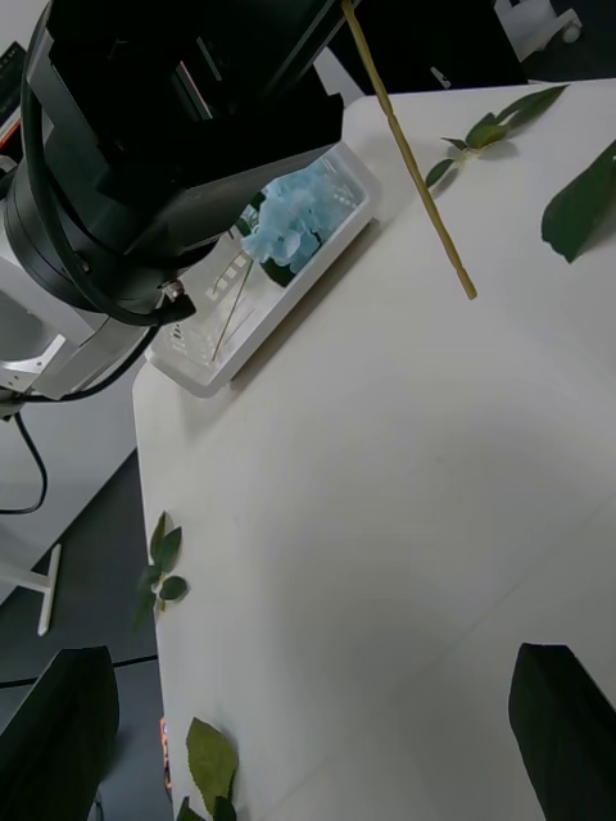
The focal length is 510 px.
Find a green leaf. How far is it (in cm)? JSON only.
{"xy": [212, 762], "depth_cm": 39.9}
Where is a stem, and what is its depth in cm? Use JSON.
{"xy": [347, 7], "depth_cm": 14.6}
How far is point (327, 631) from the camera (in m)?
0.39
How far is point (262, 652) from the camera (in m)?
0.43
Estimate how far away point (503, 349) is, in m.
0.40
